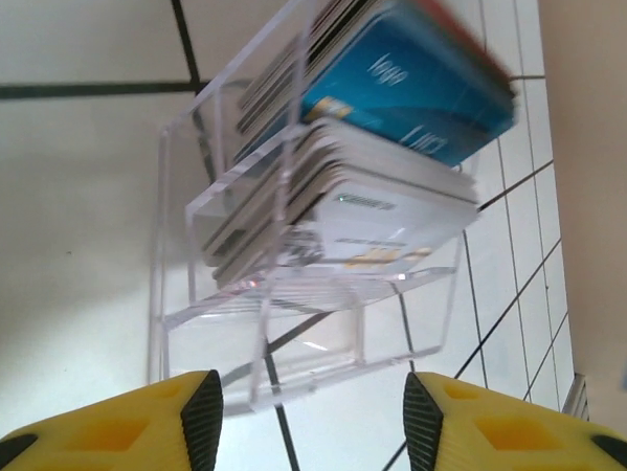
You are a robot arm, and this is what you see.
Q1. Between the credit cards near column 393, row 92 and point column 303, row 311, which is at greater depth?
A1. point column 303, row 311

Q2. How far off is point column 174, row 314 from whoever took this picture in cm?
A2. 13.0

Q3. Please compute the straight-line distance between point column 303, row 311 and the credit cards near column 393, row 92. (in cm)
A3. 9.7

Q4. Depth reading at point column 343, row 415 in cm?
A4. 19.4

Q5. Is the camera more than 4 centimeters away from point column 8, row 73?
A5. Yes.

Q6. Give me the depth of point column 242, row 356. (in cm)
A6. 15.0

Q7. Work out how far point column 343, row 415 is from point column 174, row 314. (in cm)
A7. 10.6

